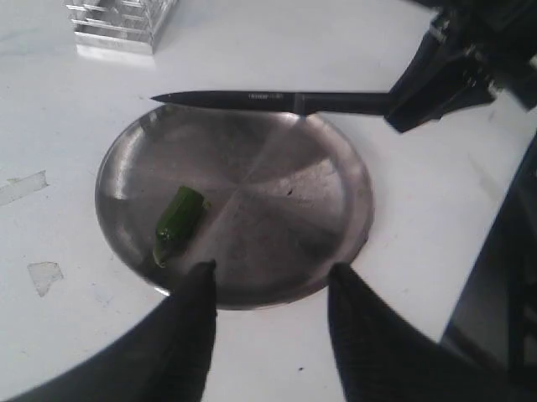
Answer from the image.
Q: Which way should I jog the tool to line it up with the knife located at x=304, y=104, left or right?
A: right
Q: Tell me the along-axis distance from the gripper's tips to the knife located at x=304, y=104. (Unit: centimetres) Just the number.
A: 19
Q: Operator here: in the gripper camera, should I jog up or down to aim at the knife located at x=304, y=104?
A: up
